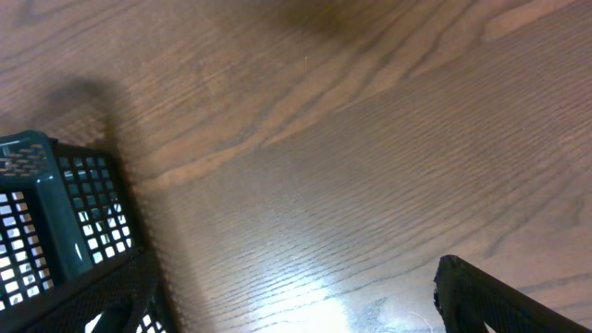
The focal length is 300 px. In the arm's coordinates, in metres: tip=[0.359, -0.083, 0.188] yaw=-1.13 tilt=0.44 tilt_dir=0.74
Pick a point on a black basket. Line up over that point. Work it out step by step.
Black basket: pixel (55, 222)
Going straight down, the gripper lands at: (321, 199)
Gap right in the image: about -0.283 m
Gap up in the image: about -0.031 m
Image right, in the arm's axes = (cos(yaw), sin(yaw)) = (cos(-1.13), sin(-1.13)) = (0.427, -0.904)
Image up, in the arm's axes = (-sin(yaw), cos(yaw)) = (0.904, 0.427)
Move = gap right * image right + gap up * image up = -0.283 * (0.427, -0.904) + (-0.031) * (0.904, 0.427) = (-0.149, 0.243) m
Goal = tip + move = (0.359, -0.083) + (-0.149, 0.243) = (0.210, 0.160) m
Length of the move = sqrt((-0.149)^2 + 0.243^2) = 0.285 m
Lined up to begin with (within 0.02 m)? 0.285 >= 0.02, so no
